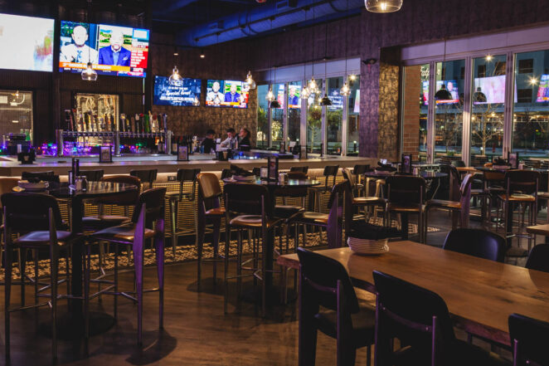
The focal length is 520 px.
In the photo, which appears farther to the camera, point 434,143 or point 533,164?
point 434,143

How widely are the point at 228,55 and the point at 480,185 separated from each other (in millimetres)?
8615

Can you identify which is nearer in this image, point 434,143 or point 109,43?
point 109,43

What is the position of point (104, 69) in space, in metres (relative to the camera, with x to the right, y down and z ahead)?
(-2.77, -1.85, 8.43)

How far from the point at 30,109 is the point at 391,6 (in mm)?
6825

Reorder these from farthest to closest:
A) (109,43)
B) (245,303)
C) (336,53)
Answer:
1. (336,53)
2. (109,43)
3. (245,303)

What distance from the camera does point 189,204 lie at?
7.21 meters

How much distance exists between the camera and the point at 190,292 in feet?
16.5

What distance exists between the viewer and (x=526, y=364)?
68.2 inches

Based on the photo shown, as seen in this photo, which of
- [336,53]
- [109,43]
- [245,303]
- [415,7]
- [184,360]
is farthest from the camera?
[336,53]

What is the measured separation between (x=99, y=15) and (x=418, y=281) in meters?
7.96

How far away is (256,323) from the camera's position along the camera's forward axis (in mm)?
4304

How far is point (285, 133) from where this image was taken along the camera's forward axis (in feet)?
50.1

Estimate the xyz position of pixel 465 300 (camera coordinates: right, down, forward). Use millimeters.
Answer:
(784, 482, 2154)

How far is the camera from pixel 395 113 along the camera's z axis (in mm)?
11492

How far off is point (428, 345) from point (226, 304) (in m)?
2.82

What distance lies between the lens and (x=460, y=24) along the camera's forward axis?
9597 millimetres

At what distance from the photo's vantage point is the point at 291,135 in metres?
15.2

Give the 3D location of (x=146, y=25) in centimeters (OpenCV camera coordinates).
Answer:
(-219, -269, 884)

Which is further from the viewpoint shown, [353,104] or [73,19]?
[353,104]

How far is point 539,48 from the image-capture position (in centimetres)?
907

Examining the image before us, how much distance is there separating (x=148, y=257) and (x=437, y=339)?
4.84 metres

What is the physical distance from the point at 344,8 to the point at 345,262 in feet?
27.5
